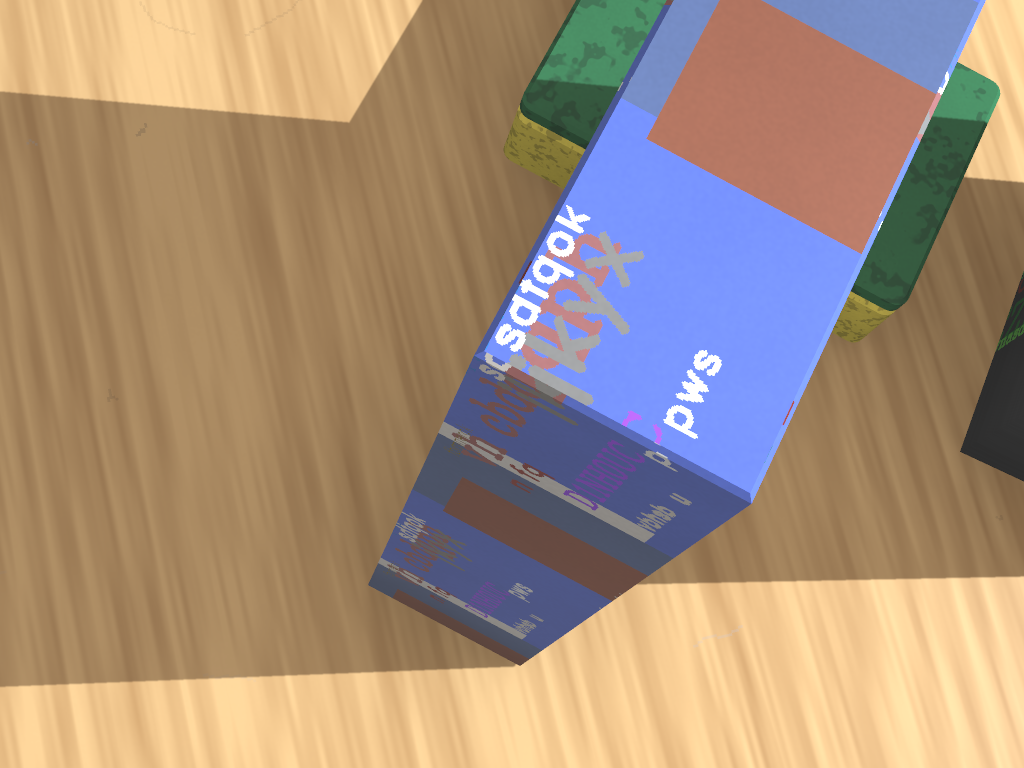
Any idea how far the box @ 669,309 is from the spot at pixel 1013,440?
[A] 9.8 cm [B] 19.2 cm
B
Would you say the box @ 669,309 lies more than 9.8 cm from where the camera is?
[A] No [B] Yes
B
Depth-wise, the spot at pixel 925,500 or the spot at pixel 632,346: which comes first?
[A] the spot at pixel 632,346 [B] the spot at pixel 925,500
A
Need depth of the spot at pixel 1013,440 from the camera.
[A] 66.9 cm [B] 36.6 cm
B
